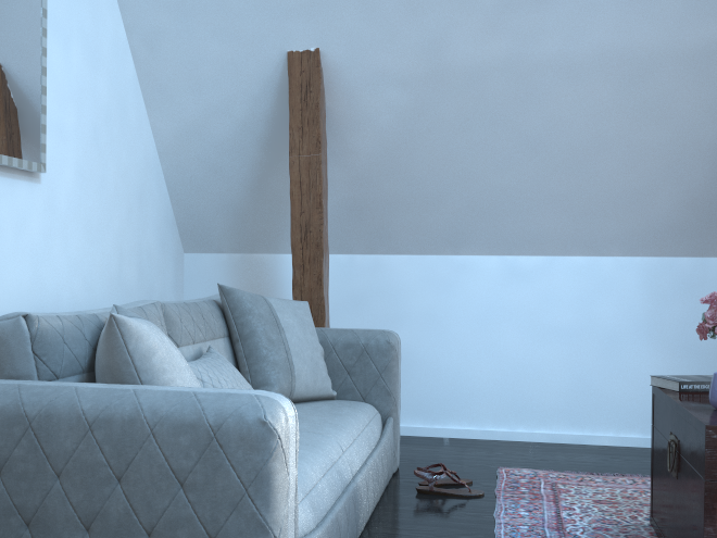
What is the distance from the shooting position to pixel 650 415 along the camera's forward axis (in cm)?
493

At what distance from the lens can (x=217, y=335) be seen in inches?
144

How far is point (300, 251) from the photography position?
4526 mm

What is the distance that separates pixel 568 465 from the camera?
14.5 feet

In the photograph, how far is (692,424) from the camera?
2.71 m

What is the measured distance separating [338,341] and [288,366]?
43 centimetres

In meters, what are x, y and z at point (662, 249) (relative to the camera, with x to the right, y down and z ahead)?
(1.49, -0.10, 4.89)

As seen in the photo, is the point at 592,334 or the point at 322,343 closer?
the point at 322,343

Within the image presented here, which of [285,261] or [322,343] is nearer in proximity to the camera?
[322,343]

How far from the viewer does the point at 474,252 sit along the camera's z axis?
16.5ft

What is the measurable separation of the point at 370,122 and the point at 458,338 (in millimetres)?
1246

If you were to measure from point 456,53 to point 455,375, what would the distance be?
1.68 meters

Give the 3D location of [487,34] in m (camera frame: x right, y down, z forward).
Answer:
(0.55, -1.02, 4.24)

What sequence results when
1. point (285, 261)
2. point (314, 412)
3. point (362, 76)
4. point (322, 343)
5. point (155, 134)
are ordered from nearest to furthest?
point (314, 412)
point (322, 343)
point (362, 76)
point (155, 134)
point (285, 261)

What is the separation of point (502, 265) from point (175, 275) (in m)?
1.73

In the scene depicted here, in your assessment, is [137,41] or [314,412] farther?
[137,41]

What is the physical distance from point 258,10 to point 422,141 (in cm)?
99

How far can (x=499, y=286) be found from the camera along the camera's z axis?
16.5 feet

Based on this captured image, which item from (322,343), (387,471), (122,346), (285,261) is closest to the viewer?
(122,346)

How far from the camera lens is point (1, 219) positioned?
331 centimetres

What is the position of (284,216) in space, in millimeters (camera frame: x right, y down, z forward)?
(-391, -273, 5032)

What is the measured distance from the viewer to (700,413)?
276 cm

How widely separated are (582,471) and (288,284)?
1814 millimetres
